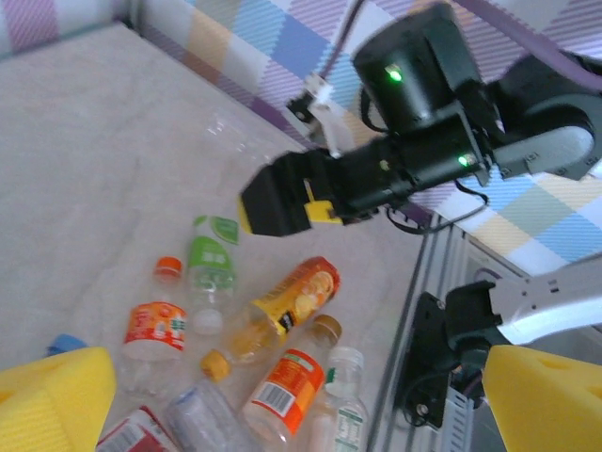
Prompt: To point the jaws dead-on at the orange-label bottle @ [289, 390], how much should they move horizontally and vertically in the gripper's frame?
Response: left 0.3 in / down 9.5 in

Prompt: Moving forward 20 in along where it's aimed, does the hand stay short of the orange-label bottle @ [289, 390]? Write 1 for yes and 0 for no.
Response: 0

